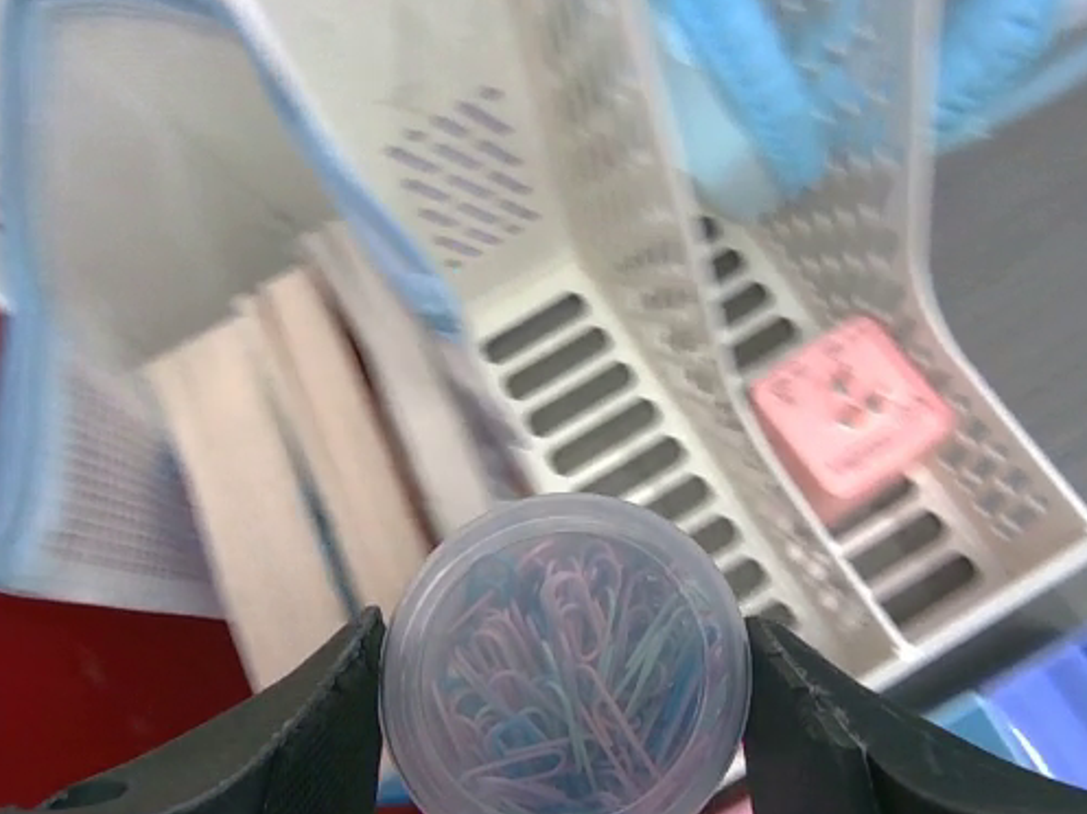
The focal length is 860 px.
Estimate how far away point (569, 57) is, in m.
0.272
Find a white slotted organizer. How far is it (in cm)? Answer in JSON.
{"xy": [497, 114], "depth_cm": 33.1}
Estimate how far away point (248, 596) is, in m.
0.206
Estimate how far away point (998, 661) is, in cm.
37.2
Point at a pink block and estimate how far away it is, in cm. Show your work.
Pixel: (847, 410)
Edge pixels: (799, 348), (896, 477)
Size in pixels = sqrt((896 - 799)^2 + (477 - 348)^2) = 161 px
Actual size: about 6.6 cm
Depth = focal length * actual size / size in pixels = 860 * 6.6 / 161 = 35.3 cm
